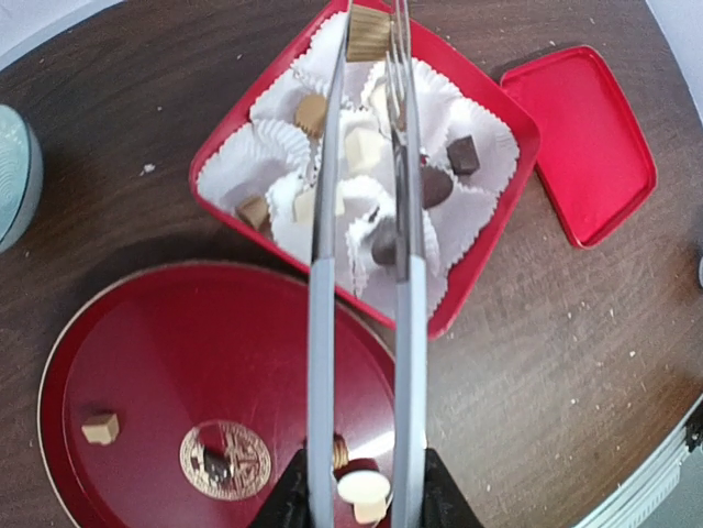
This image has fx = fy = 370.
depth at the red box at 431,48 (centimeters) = 23.2
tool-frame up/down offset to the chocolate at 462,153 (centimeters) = up by 6.2
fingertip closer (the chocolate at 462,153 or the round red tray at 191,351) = round red tray
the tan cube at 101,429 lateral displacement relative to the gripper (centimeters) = left by 18.7
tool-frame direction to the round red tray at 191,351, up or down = down
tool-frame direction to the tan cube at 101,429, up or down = down
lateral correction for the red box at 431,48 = right
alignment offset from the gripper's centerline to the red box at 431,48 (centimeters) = right by 4.8 / up by 14.1
